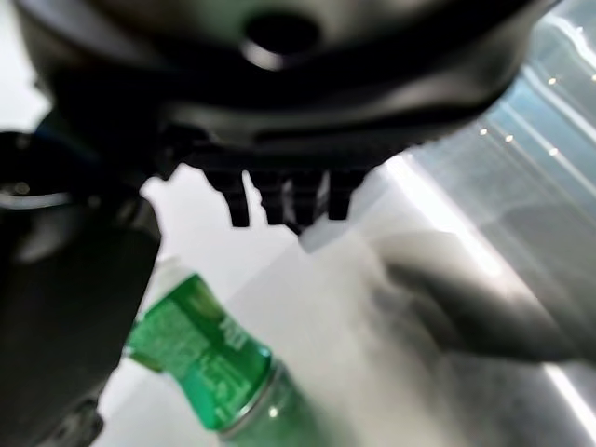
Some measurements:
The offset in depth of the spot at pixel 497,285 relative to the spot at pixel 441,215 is -1 inch.
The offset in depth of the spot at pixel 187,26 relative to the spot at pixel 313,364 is -3 inches.
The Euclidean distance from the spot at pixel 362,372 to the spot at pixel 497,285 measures 3 inches.
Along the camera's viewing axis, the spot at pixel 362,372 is 5 inches out.
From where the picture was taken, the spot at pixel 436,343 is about 4 inches away.
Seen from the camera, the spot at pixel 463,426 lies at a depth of 4 inches.
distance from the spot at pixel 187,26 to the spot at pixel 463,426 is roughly 5 inches
